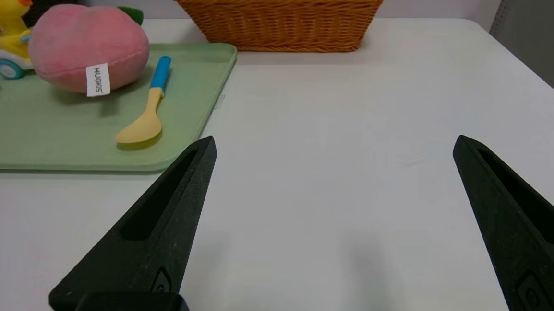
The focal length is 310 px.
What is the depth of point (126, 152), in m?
0.287
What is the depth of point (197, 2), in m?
0.389
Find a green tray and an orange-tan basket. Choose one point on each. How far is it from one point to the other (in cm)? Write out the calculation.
Green tray: at (54, 143), depth: about 29.8 cm
Orange-tan basket: at (281, 20), depth: about 41.7 cm
Gap in the image plane: about 27.1 cm
Depth gap = 41.7 - 29.8 = 11.9 cm
Total distance = sqrt(gap in the image plane^2 + depth gap^2) = sqrt(27.1^2 + 11.9^2) = 29.6 cm
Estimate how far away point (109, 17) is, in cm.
32.7
